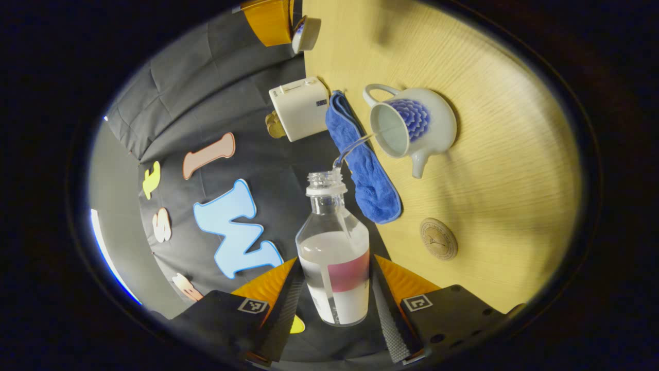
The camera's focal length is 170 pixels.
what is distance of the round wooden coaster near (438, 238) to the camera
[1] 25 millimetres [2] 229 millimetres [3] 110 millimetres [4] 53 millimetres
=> [2] 229 millimetres
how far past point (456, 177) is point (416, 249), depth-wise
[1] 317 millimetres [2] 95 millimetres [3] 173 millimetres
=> [3] 173 millimetres
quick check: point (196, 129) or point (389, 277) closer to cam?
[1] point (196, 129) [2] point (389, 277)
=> [2] point (389, 277)
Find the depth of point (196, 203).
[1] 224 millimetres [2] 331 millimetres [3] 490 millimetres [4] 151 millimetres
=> [3] 490 millimetres
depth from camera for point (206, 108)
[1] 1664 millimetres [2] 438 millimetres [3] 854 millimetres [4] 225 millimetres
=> [2] 438 millimetres
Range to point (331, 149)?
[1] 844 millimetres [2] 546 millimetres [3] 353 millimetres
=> [2] 546 millimetres
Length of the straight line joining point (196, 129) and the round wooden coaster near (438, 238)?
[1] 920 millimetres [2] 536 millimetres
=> [1] 920 millimetres
